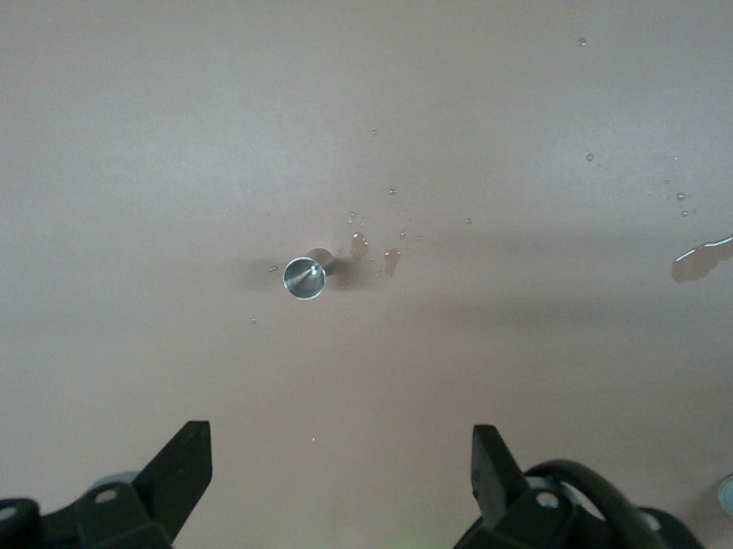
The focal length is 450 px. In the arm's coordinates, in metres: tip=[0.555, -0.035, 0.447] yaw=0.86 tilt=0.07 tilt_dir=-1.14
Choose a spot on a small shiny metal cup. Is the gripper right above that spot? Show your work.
Small shiny metal cup: at (305, 278)
Spot straight below the gripper: (372, 275)
Offset right in the image ≈ -0.075 m
Offset up in the image ≈ 0.012 m
Image right, in the arm's axes = (cos(yaw), sin(yaw)) = (cos(0.86), sin(0.86)) = (0.652, 0.758)
Image up, in the arm's axes = (-sin(yaw), cos(yaw)) = (-0.758, 0.652)
Move = offset right × image right + offset up × image up = -0.075 × (0.652, 0.758) + 0.012 × (-0.758, 0.652) = (-0.058, -0.049) m
Goal = tip + move = (0.555, -0.035) + (-0.058, -0.049) = (0.497, -0.084) m
Length of the move = √((-0.058)² + (-0.049)²) = 0.076 m
Lined up (within 0.02 m)? 0.076 ≥ 0.02, so no
